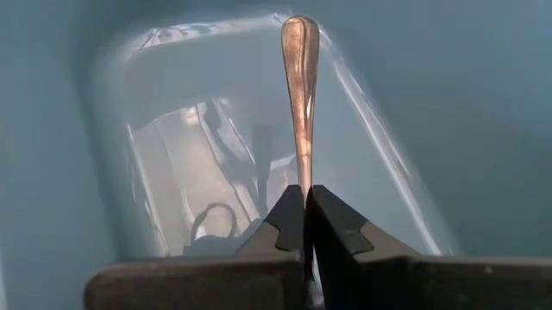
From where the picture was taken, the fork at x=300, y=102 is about 0.109 m away.
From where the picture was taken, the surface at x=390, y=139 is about 0.173 m away.
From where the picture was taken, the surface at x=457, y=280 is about 0.036 m away.
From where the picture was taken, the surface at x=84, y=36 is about 0.135 m away.
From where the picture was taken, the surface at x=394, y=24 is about 0.158 m away.
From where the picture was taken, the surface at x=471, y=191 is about 0.148 m away.
